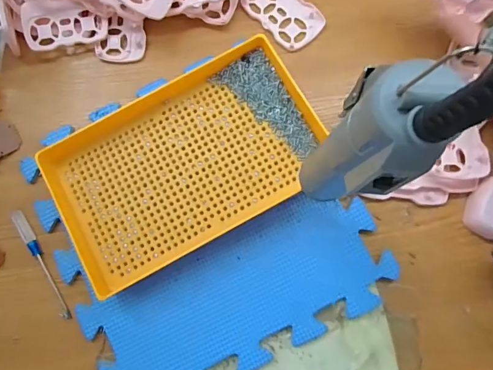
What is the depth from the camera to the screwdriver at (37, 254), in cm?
38.3
